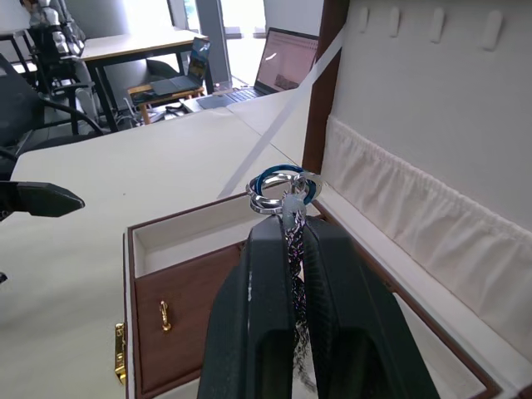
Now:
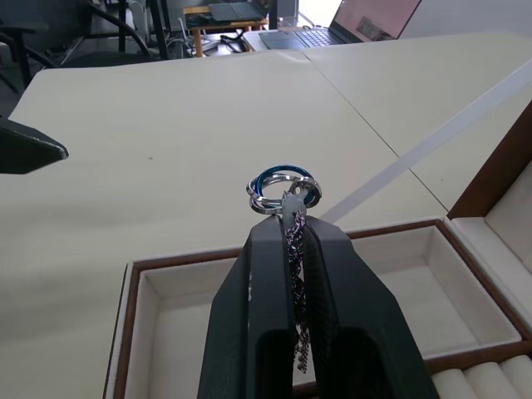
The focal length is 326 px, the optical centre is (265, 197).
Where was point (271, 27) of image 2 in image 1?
[209, 93]
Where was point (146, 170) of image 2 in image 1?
[124, 201]
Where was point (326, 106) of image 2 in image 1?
[245, 141]
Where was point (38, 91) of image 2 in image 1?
[25, 169]
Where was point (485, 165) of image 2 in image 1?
[308, 145]
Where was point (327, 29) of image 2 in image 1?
[252, 88]
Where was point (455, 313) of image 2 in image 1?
hidden
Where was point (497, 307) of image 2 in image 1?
[319, 208]
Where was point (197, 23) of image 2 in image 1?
[142, 100]
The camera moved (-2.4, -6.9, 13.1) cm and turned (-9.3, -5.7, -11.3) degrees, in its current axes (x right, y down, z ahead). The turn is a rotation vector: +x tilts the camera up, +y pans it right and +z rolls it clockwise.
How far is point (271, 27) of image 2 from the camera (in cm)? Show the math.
Same point in image 1: (209, 93)
Lens distortion: small
With the camera's turn undone = (209, 93) rotated by (9.3, 5.7, 11.3) degrees = (267, 26)
Disparity in x = 267 - 271 = -4 px, too small to triangulate
Depth by eye ≈ 160.5 cm
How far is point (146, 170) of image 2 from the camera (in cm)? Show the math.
Same point in image 1: (124, 201)
Lens distortion: small
With the camera's turn undone = (124, 201) rotated by (9.3, 5.7, 11.3) degrees = (166, 125)
Disparity in y = 125 - 170 = -45 px
Pixels from centre = 125 - 197 = -72 px
Depth = (focal length * move down - pixels from centre * move ahead) / disparity = (326 * (-6.9) - (-72) * 13.1) / (-45) = (-2249.4 - (-943.2)) / (-45) = -1306.2 / (-45) = 29.0 cm
